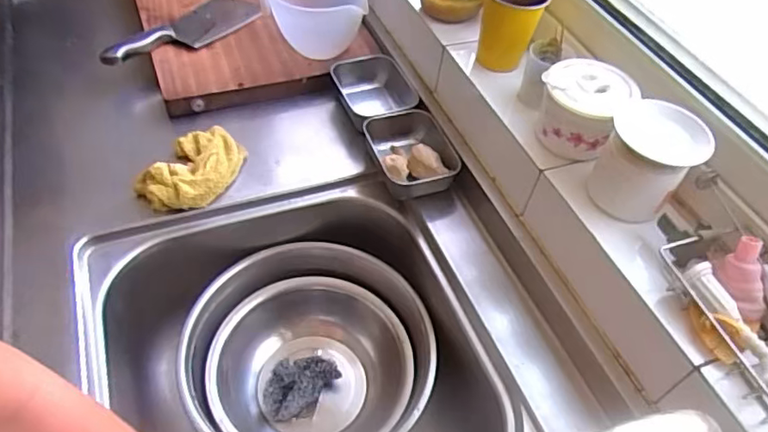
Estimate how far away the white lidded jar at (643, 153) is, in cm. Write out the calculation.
Edge pixels: (686, 109), (597, 206)
Physical size ≈ 13.6 cm
Size in pixels = sqrt((686 - 597)^2 + (206 - 109)^2) = 132 px
Focal length ≈ 570 px
Depth = focal length * physical size / size in pixels = 570 * 13.6 / 132 = 58.7 cm
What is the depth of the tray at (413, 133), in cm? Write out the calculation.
Edge pixels: (396, 112), (432, 193)
Physical size ≈ 12.4 cm
Size in pixels = sqrt((432 - 396)^2 + (193 - 112)^2) = 89 px
Depth = focal length * physical size / size in pixels = 570 * 12.4 / 89 = 79.4 cm
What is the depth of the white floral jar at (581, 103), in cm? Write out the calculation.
Edge pixels: (542, 97), (641, 97)
Physical size ≈ 11.2 cm
Size in pixels = 641 - 542 = 99 px
Depth = focal length * physical size / size in pixels = 570 * 11.2 / 99 = 64.5 cm
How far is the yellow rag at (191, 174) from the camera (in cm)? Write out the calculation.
Edge pixels: (153, 209), (232, 136)
Physical size ≈ 14.3 cm
Size in pixels = sqrt((232 - 153)^2 + (209 - 136)^2) = 108 px
Depth = focal length * physical size / size in pixels = 570 * 14.3 / 108 = 75.5 cm
